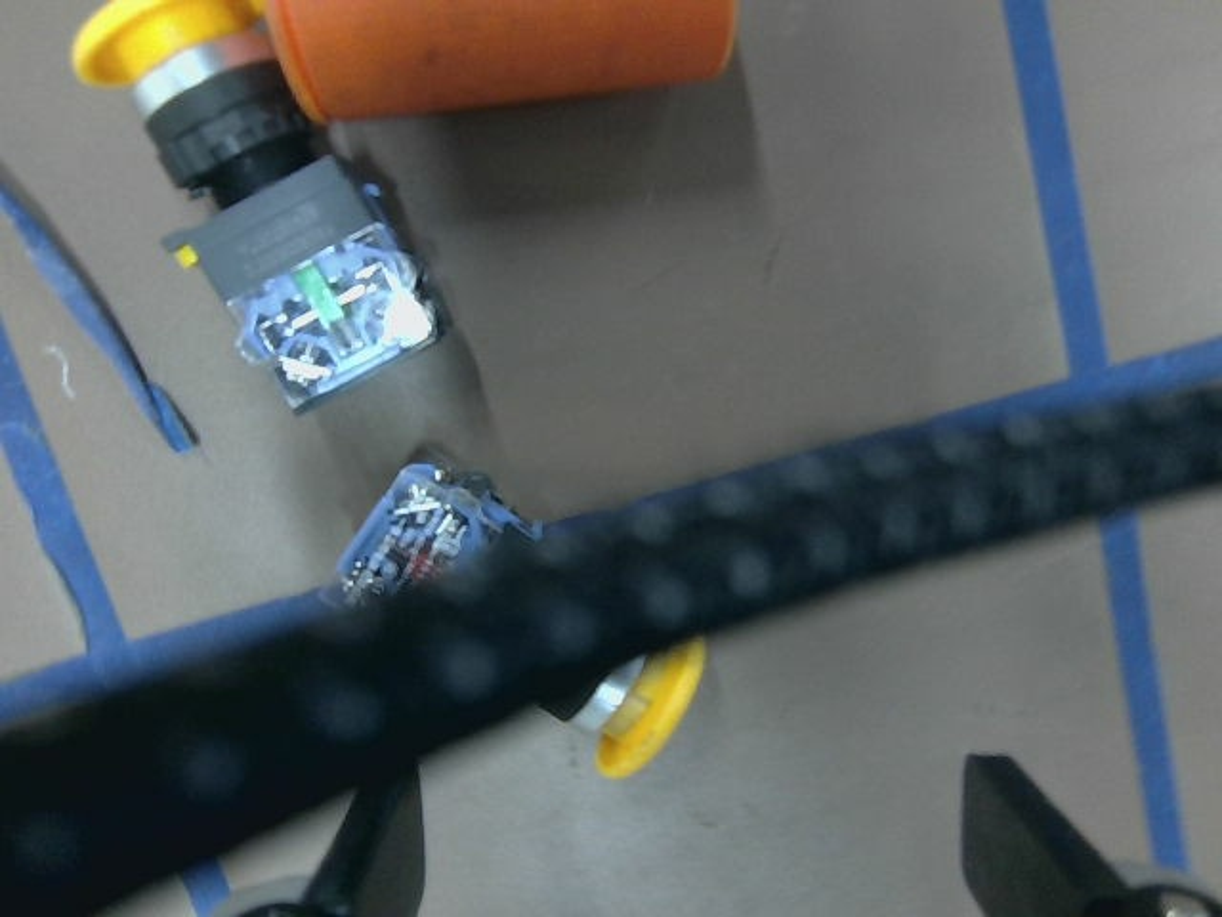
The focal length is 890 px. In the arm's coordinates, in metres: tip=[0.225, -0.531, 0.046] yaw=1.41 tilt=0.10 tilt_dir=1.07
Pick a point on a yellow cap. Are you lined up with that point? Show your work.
Yellow cap: pixel (646, 721)
Spot straight below the gripper: (666, 724)
Offset right in the image ≈ -0.004 m
Offset up in the image ≈ 0.000 m
Image right, in the arm's axes = (cos(yaw), sin(yaw)) = (cos(1.41), sin(1.41)) = (0.160, 0.987)
Image up, in the arm's axes = (-sin(yaw), cos(yaw)) = (-0.987, 0.160)
Move = offset right × image right + offset up × image up = -0.004 × (0.160, 0.987) + 0.000 × (-0.987, 0.160) = (-0.001, -0.004) m
New position = tip + move = (0.225, -0.531) + (-0.001, -0.004) = (0.224, -0.535) m
Distance to move = √((-0.001)² + (-0.004)²) = 0.004 m
Lined up (within 0.02 m)? 0.004 < 0.02, so yes
